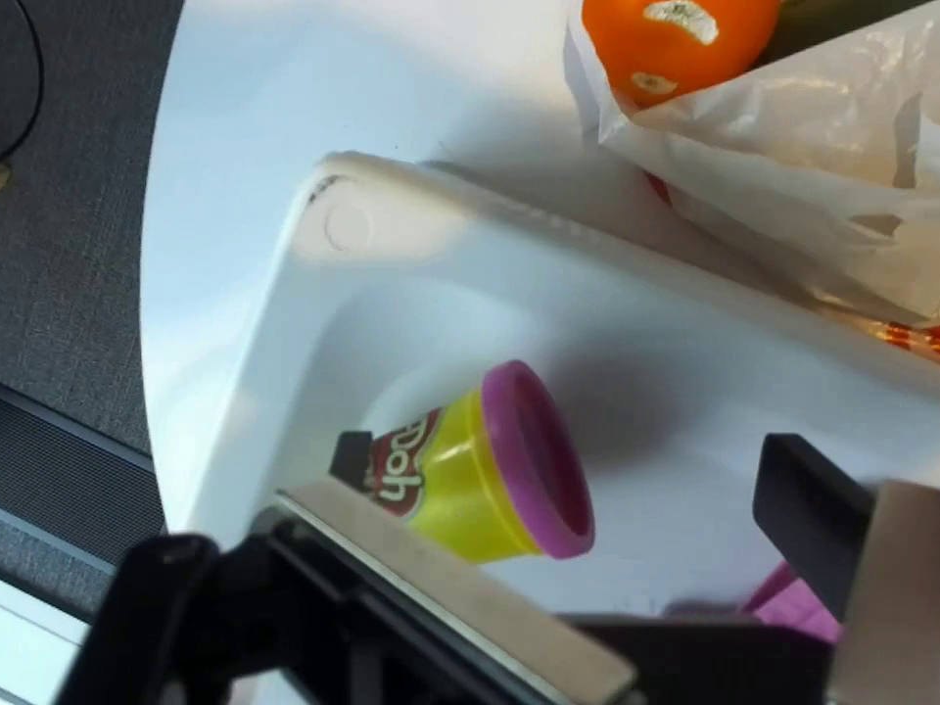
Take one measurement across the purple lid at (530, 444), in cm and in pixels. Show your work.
Actual size ~ 4.7 cm
Opposite edges: (499, 365), (575, 555)
Apparent size = sqrt((575 - 499)**2 + (555 - 365)**2) = 205 px
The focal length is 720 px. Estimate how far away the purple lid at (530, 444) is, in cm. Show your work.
Distance from the camera = focal length * actual size / apparent size = 720 * 4.7 / 205 = 16.5 cm
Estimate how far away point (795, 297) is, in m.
0.303
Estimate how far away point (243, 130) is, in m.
0.358
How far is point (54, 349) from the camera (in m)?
1.218
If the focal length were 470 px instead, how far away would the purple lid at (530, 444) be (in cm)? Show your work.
Distance from the camera = focal length * actual size / apparent size = 470 * 4.7 / 205 = 10.8 cm
